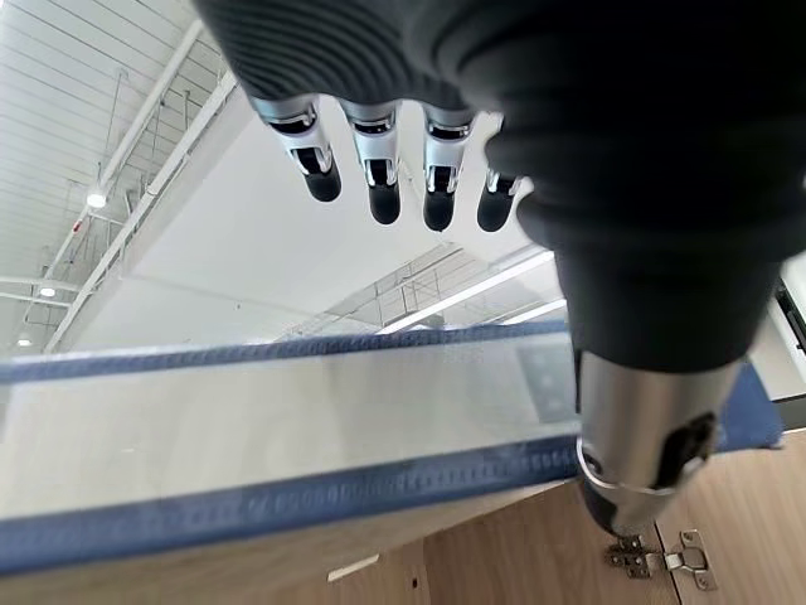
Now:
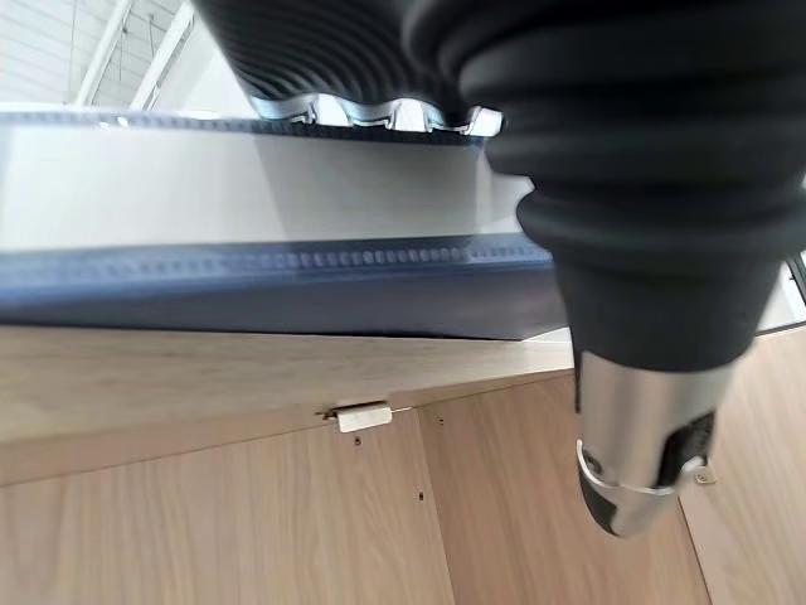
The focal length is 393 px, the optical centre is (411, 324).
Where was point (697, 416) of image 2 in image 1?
on the gripper
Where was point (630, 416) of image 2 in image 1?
on the gripper
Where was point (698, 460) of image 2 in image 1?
on the gripper
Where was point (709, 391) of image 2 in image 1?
on the gripper
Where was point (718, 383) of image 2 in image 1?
on the gripper
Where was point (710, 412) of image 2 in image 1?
on the gripper
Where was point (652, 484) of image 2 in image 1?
on the gripper
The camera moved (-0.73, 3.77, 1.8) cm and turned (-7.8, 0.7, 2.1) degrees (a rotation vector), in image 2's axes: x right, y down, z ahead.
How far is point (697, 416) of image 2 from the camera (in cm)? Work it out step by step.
Same point in image 1: it moves with the camera, so can't triangulate
Depth by eye ~ 6.6 cm
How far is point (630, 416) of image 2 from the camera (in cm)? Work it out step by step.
Same point in image 1: it moves with the camera, so can't triangulate
Depth by eye ~ 7.1 cm
